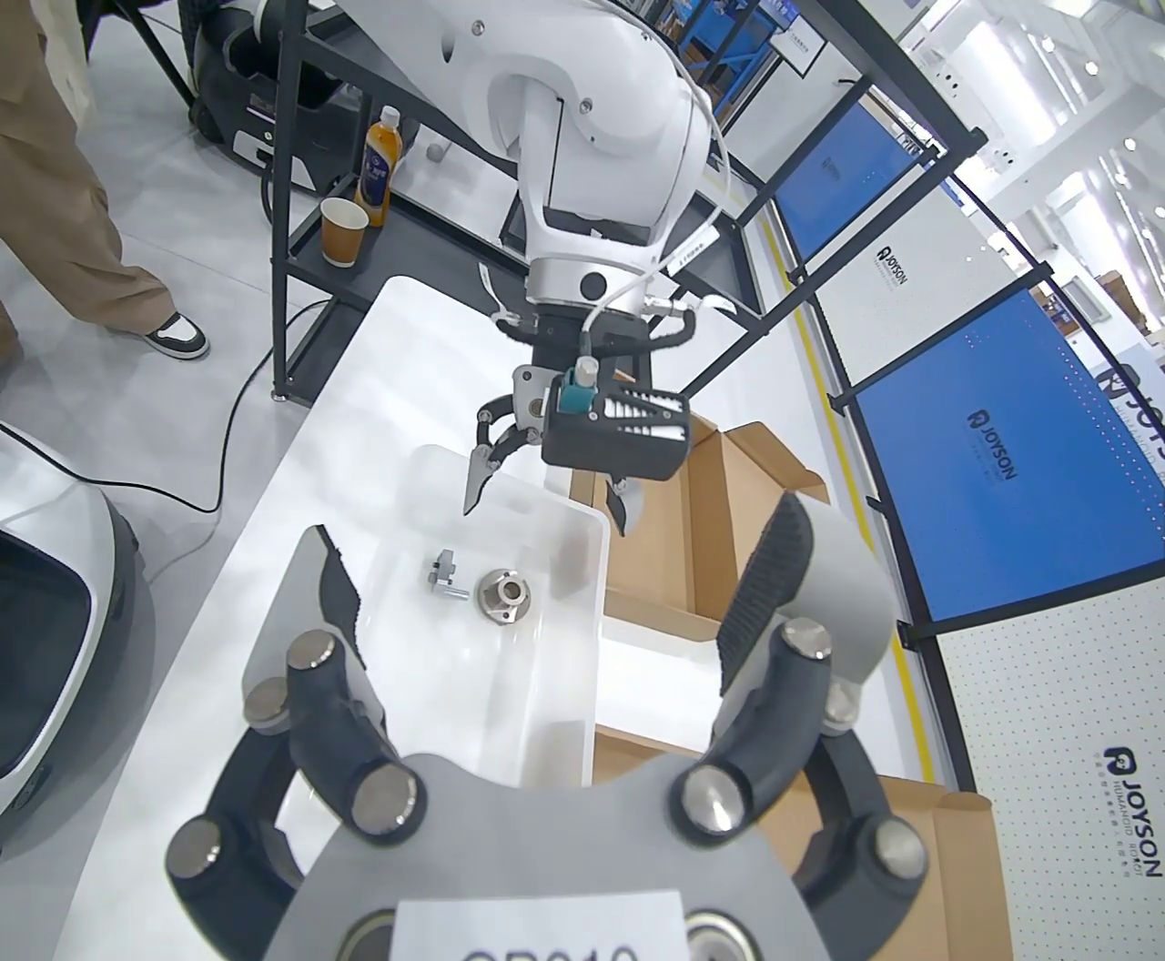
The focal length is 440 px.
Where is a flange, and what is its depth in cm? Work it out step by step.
Location: (504, 595)
Endpoints: (489, 572), (518, 619)
Apparent size = sqrt((518 - 489)**2 + (619 - 572)**2) = 55 px
Real size ~ 5.3 cm
Distance = focal length * real size / apparent size = 440 * 5.3 / 55 = 42.4 cm
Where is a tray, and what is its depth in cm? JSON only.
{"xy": [548, 693], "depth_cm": 39.7}
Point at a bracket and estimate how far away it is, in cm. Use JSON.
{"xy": [446, 577], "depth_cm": 40.3}
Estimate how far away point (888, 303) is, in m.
2.040
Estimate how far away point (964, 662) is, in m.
1.496
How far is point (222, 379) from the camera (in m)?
0.882
